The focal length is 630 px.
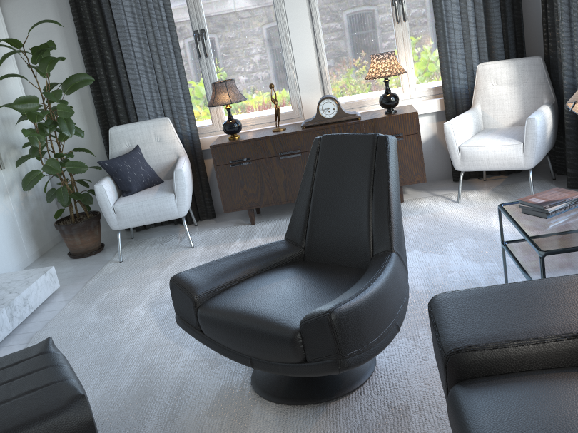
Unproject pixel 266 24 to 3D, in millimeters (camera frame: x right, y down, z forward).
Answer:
(-160, -1370, 4488)

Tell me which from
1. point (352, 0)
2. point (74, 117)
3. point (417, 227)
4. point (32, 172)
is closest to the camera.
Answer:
point (417, 227)

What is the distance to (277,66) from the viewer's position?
4.57 meters

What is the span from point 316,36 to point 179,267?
1.91m

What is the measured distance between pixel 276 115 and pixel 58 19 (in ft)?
5.79

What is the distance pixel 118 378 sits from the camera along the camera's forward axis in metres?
2.64

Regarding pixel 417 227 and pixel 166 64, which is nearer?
pixel 417 227

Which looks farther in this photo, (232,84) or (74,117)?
(74,117)

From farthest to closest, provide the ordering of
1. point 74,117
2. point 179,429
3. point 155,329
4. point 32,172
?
point 74,117 > point 32,172 > point 155,329 > point 179,429

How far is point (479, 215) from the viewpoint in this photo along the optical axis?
3767 millimetres

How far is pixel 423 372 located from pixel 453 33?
2765 millimetres

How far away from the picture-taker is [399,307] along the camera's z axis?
214 centimetres

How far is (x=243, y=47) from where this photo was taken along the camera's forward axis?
14.9 feet

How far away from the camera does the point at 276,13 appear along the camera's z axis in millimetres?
4433

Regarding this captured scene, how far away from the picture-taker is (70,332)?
318 centimetres

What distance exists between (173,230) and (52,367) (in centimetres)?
271

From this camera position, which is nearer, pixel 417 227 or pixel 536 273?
pixel 536 273

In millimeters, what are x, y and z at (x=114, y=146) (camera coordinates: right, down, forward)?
(-1229, -494, 4476)

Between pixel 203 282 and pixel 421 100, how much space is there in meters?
2.76

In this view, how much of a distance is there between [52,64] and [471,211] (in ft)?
9.02

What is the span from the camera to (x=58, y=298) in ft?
12.2

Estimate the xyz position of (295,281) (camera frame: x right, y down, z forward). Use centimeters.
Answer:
(2, 24, 232)

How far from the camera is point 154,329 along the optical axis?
3.03 metres
